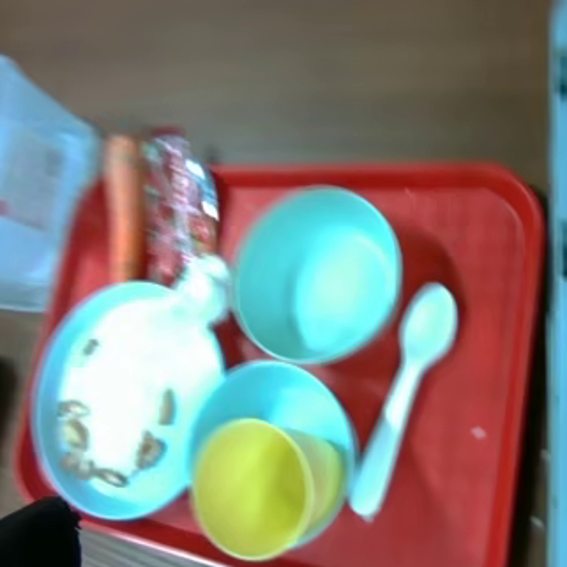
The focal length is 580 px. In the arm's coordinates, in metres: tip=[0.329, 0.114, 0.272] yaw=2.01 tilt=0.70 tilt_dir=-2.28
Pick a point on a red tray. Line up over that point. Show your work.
Red tray: at (410, 566)
Going straight down, the gripper lands at: (497, 458)
Error right in the image ≈ -0.057 m
Error up in the image ≈ -0.067 m
Image right, in the arm's axes = (cos(yaw), sin(yaw)) = (cos(2.01), sin(2.01)) = (-0.425, 0.905)
Image up, in the arm's axes = (-sin(yaw), cos(yaw)) = (-0.905, -0.425)
Move = error right × image right + error up × image up = -0.057 × (-0.425, 0.905) + (-0.067) × (-0.905, -0.425) = (0.085, -0.023) m
New position = tip + move = (0.329, 0.114) + (0.085, -0.023) = (0.414, 0.091) m
Distance to move = √(0.085² + (-0.023)²) = 0.088 m
Lined up to begin with (within 0.02 m)? 0.088 ≥ 0.02, so no
